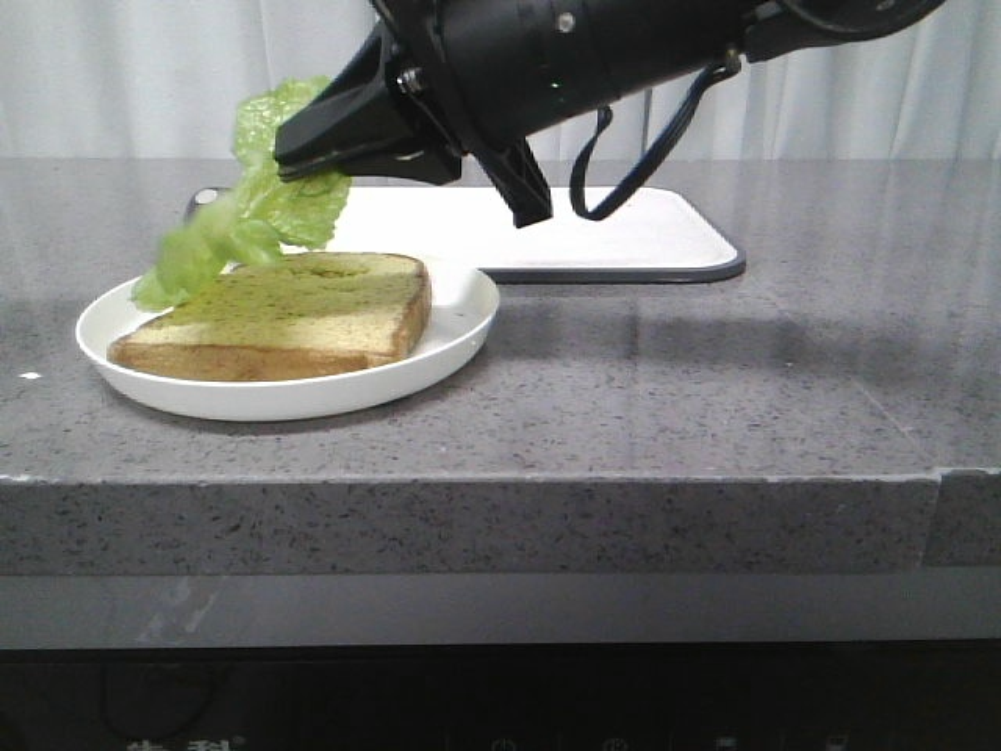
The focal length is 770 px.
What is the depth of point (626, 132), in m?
0.831
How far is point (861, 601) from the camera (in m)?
0.305
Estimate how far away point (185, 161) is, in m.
0.854
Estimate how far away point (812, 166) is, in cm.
84.9
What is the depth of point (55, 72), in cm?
81.7
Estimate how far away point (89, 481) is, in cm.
25.8
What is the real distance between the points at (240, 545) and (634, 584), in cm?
14.8
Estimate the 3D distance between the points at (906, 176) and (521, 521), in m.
0.778
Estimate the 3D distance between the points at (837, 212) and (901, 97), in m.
0.134
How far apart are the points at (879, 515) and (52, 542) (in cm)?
28.5
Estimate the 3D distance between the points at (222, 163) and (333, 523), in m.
0.709
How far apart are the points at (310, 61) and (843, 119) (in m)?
0.586
